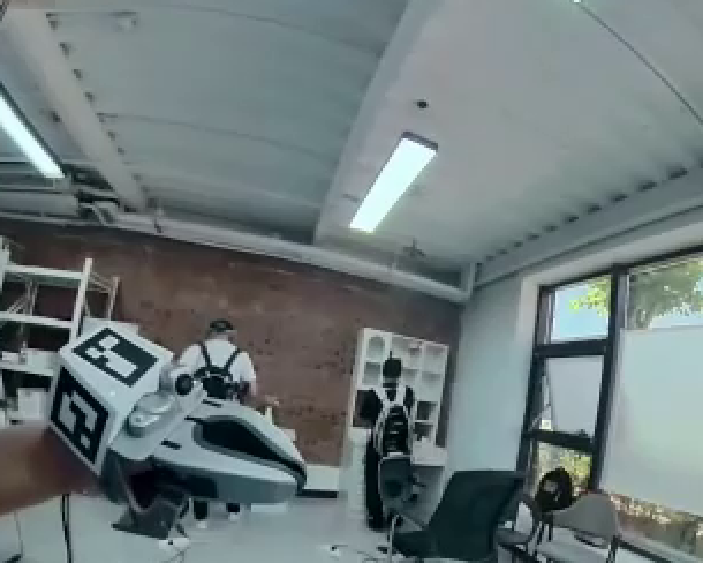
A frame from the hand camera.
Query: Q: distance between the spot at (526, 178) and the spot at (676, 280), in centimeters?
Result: 152
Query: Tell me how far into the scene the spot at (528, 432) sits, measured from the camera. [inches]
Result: 125
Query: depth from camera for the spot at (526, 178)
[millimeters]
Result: 2675
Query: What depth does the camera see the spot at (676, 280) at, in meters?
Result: 2.18
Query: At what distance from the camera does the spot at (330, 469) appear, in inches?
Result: 154
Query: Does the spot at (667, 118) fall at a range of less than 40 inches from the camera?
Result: no
